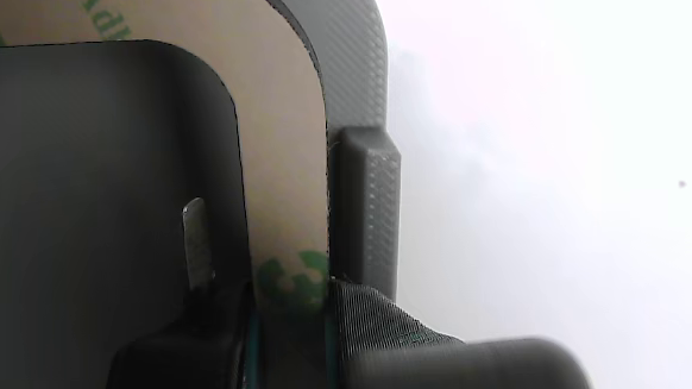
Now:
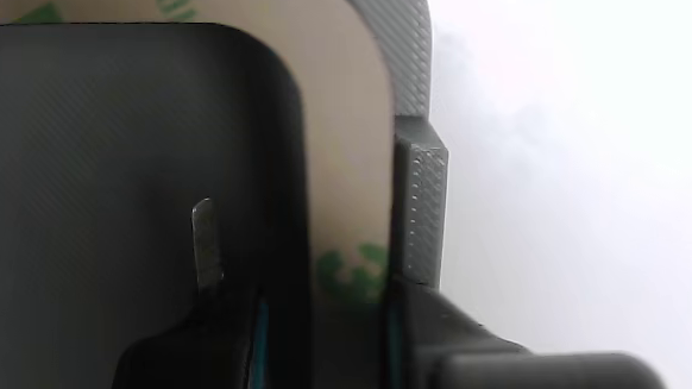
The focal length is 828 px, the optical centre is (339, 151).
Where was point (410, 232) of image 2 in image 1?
[370, 225]
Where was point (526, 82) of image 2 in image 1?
[478, 94]
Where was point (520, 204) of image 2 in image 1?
[476, 205]
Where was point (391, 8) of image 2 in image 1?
[351, 32]
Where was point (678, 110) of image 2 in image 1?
[622, 115]
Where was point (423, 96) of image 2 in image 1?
[380, 109]
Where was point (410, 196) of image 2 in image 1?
[368, 196]
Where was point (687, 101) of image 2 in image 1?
[631, 107]
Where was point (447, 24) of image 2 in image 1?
[405, 43]
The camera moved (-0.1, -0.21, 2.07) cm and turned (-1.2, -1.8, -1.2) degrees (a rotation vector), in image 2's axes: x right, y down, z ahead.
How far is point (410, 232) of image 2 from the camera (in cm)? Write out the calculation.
Match in image 1: (370, 225)
Lens distortion: small
Without the rotation = (370, 225) rotated by (1.2, 1.8, 1.2) degrees = (395, 209)
Shift in y = 209 − 232 = -23 px
Pixels from centre = 209 − 151 = 58 px
Depth = (focal length × move down − pixels from centre × move ahead) ÷ shift = (828 × (-0.21) − 58 × 2.07) ÷ (-23) = (-173.88 − 120.06) ÷ (-23) = -293.94 ÷ (-23) = 12.8 cm
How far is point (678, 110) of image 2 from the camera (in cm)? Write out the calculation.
Match in image 1: (622, 115)
Lens distortion: too large to triangulate
Depth by eye ≈ 19.9 cm
